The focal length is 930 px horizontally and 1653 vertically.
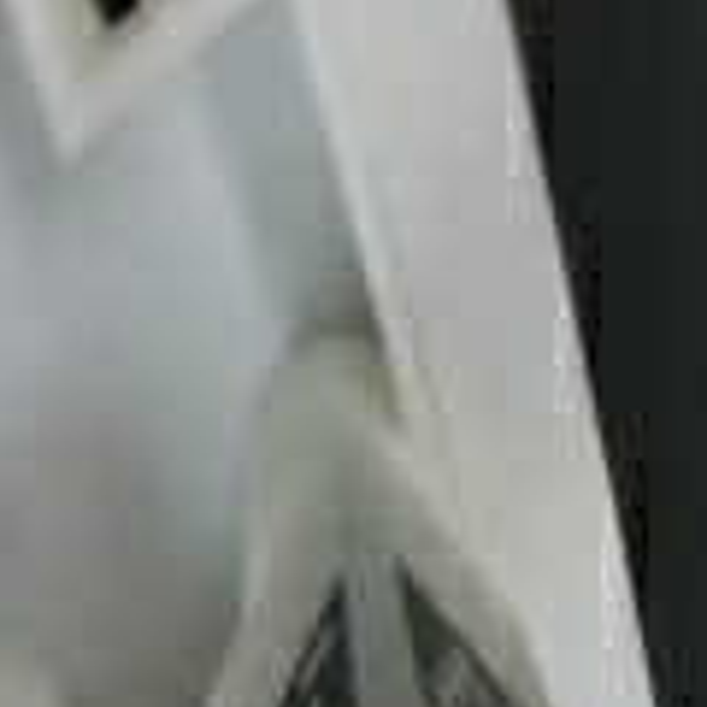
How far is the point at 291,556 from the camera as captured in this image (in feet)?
0.40

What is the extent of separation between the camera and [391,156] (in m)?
0.12

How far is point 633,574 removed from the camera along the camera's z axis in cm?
17.2

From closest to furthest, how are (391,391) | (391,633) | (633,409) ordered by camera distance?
(391,633), (391,391), (633,409)

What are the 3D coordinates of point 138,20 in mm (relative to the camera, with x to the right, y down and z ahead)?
(-29, -25, 126)

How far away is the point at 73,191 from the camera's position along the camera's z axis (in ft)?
0.48

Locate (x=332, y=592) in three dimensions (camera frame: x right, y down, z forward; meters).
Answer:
(-0.002, 0.015, 0.104)

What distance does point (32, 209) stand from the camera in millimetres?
147

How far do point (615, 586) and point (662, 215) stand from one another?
41mm

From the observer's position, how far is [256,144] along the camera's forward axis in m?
0.15

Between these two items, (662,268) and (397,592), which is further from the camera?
(662,268)

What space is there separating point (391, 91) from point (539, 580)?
47 millimetres

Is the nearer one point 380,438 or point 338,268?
point 380,438

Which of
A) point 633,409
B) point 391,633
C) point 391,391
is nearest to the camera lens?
point 391,633

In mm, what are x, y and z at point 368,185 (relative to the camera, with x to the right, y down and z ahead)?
(2, -13, 125)

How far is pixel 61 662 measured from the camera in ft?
0.53

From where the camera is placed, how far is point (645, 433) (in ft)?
0.55

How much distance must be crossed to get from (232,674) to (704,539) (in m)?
0.09

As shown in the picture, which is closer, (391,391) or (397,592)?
(397,592)

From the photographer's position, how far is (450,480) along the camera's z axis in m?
0.13

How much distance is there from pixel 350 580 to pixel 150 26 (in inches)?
1.91

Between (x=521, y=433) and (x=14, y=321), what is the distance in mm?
81

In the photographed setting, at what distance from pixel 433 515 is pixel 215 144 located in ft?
0.16
